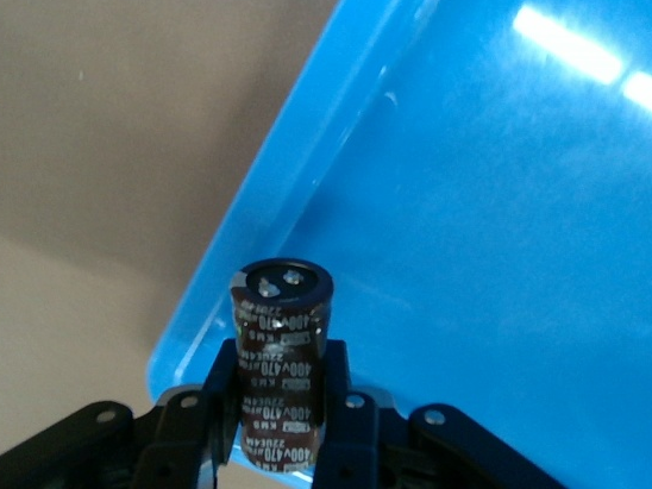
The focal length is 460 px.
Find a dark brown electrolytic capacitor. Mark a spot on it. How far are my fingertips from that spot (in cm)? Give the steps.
Where the fingertips would meet: pixel (283, 383), depth ≈ 16.4 cm
Dark brown electrolytic capacitor: pixel (282, 321), depth ≈ 12.4 cm
Forward = object depth - fingertip depth = 12.4 - 16.4 = -4.0 cm
Right of the fingertips ≈ 0.2 cm
Down from the fingertips ≈ -3.2 cm
Distance = sqrt(forward^2 + right^2 + down^2) = sqrt((-4.0)^2 + 0.2^2 + (-3.2)^2) = 5.1 cm
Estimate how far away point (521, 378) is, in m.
0.20
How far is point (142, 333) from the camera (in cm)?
20.9
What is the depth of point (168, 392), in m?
0.13
